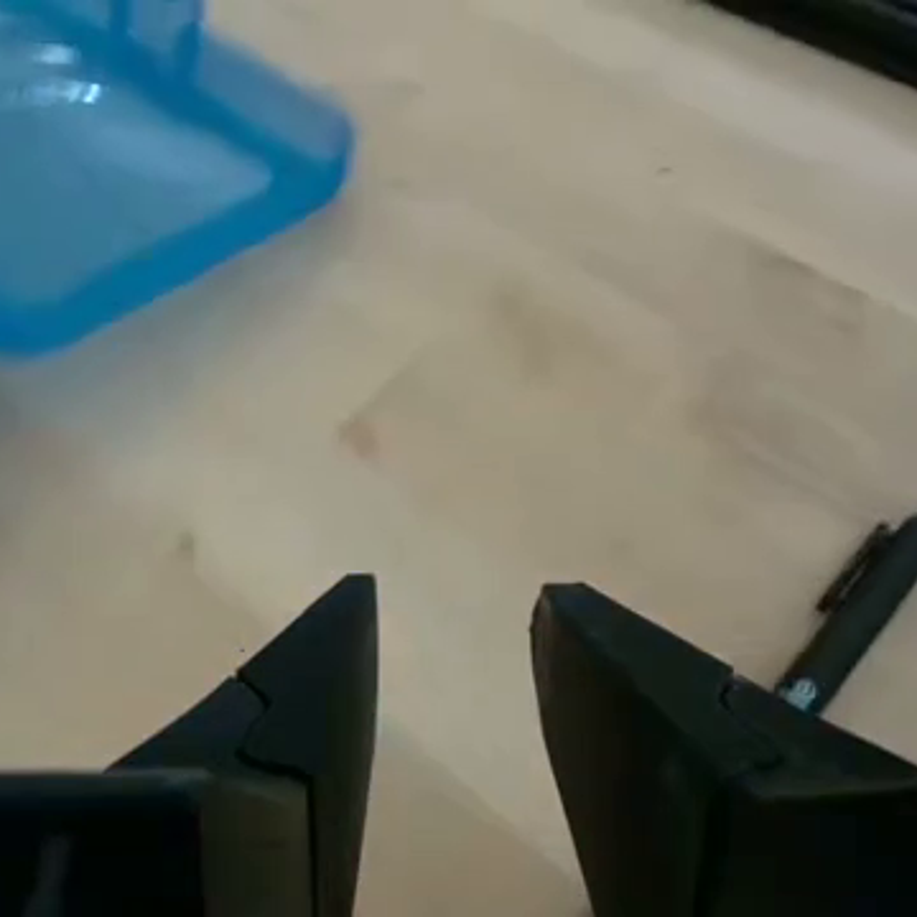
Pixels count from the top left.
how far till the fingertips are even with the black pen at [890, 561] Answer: 2.8 inches more.
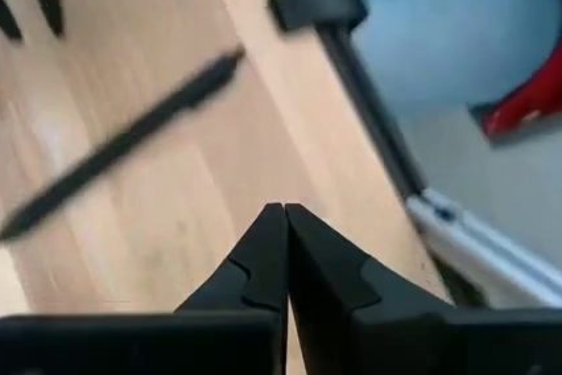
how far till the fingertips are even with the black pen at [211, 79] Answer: 4.6 inches more.
